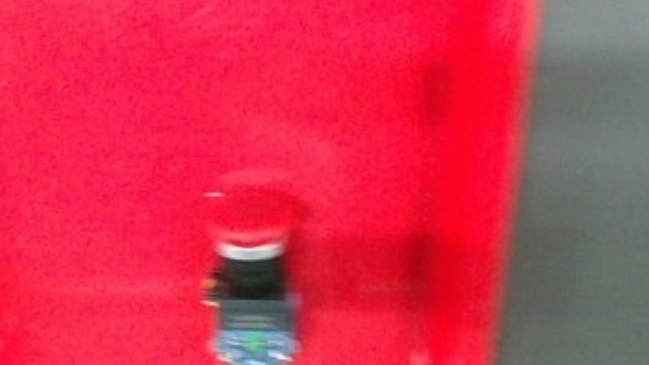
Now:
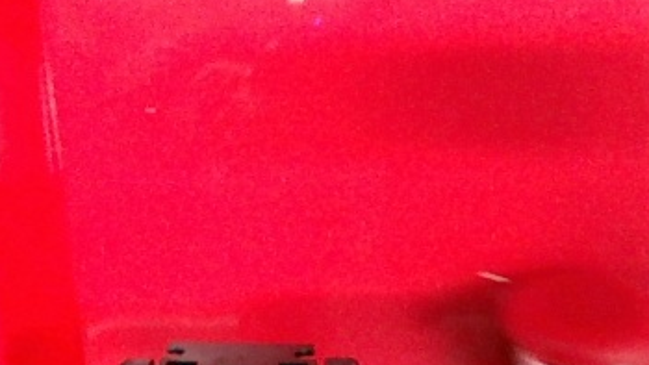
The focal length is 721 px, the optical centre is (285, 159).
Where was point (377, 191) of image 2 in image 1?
[142, 139]
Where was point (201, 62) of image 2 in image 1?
[33, 57]
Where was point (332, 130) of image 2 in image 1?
[114, 101]
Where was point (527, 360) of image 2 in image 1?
[222, 241]
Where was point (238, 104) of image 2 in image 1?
[56, 83]
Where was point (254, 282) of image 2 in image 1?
[70, 194]
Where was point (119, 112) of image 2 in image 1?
out of view
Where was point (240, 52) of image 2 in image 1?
[57, 52]
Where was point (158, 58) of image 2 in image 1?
[7, 53]
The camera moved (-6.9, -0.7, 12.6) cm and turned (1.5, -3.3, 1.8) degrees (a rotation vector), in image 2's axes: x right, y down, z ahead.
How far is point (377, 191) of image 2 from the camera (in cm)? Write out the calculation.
In image 1: (142, 139)
Lens distortion: small
Corrected for the turn = (142, 139) rotated by (-1.5, 3.3, -1.8) degrees = (184, 162)
Disparity in x = 184 - 377 = -193 px
Pixels from centre = 184 - 285 = -101 px
Depth = (focal length × move right - pixels from centre × move ahead) / disparity = (721 × (-6.9) - (-101) × 12.6) / (-193) = (-4974.9 - (-1272.6)) / (-193) = -3702.3 / (-193) = 19.2 cm
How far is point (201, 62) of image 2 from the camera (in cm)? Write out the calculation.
In image 1: (33, 57)
Lens distortion: small
Corrected for the turn = (33, 57) rotated by (-1.5, 3.3, -1.8) degrees = (77, 85)
Disparity in x = 77 - 201 = -124 px
Pixels from centre = 77 - 285 = -208 px
Depth = (focal length × move right - pixels from centre × move ahead) / disparity = (721 × (-6.9) - (-208) × 12.6) / (-124) = (-4974.9 - (-2620.8)) / (-124) = -2354.1 / (-124) = 19.0 cm
